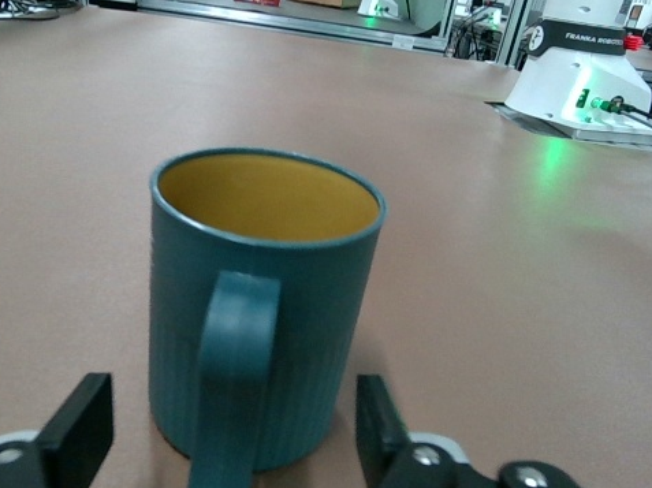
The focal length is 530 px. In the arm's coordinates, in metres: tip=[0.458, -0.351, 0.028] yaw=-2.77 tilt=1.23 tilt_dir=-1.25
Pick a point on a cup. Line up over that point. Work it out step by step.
Cup: at (264, 269)
Going straight down, the gripper lands at: (234, 392)
Offset right in the image: about 0.004 m
Offset up in the image: about -0.001 m
Image right, in the arm's axes = (cos(yaw), sin(yaw)) = (cos(-2.77), sin(-2.77)) = (-0.932, -0.363)
Image up, in the arm's axes = (-sin(yaw), cos(yaw)) = (0.363, -0.932)
Move = offset right * image right + offset up * image up = 0.004 * (-0.932, -0.363) + (-0.001) * (0.363, -0.932) = (-0.004, -0.001) m
Goal = tip + move = (0.458, -0.351) + (-0.004, -0.001) = (0.454, -0.352) m
Distance to move = sqrt((-0.004)^2 + (-0.001)^2) = 0.004 m
Already lined up (within 0.02 m)? 0.004 < 0.02, so yes
